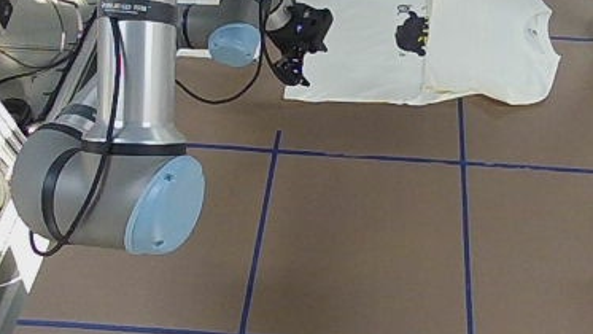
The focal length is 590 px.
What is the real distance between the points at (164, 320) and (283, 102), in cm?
53.7
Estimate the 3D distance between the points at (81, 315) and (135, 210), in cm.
52.4
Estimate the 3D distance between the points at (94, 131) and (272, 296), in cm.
51.4
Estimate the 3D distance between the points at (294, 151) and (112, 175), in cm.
63.7
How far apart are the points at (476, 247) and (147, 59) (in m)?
0.714
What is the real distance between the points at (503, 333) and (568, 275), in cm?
17.4
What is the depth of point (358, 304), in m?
1.059
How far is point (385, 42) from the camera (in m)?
1.445
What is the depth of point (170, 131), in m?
0.676
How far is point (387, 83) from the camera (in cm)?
135.9
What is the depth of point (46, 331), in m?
1.026
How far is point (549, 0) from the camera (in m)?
1.548
